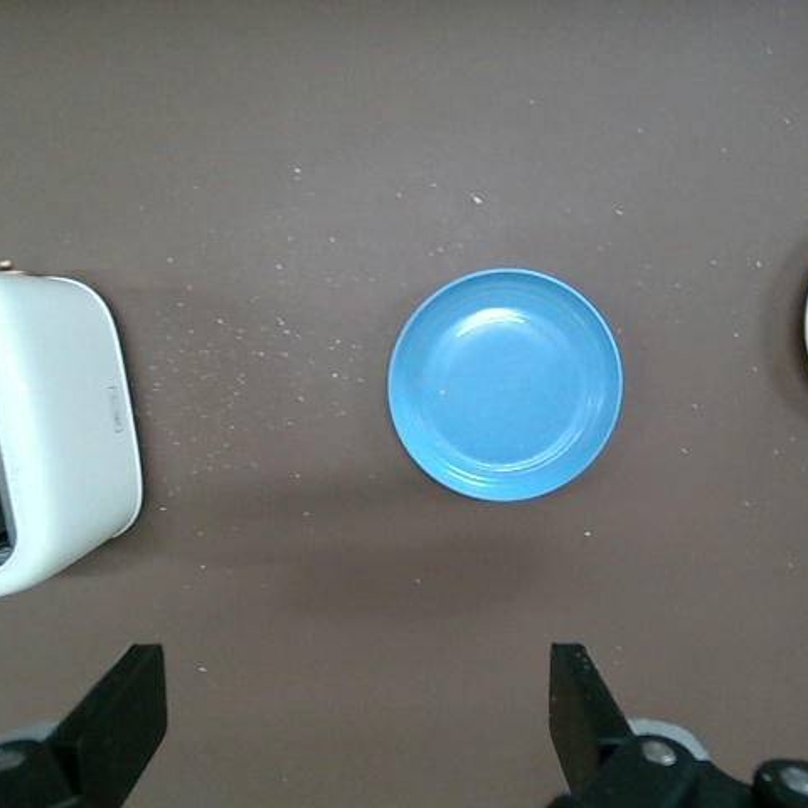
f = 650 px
Prompt: I need the 3D location of the toaster in the camera's coordinate frame (x forward, y left, z up). What is it in cm?
Response: (41.8, 25.3, 3.5)

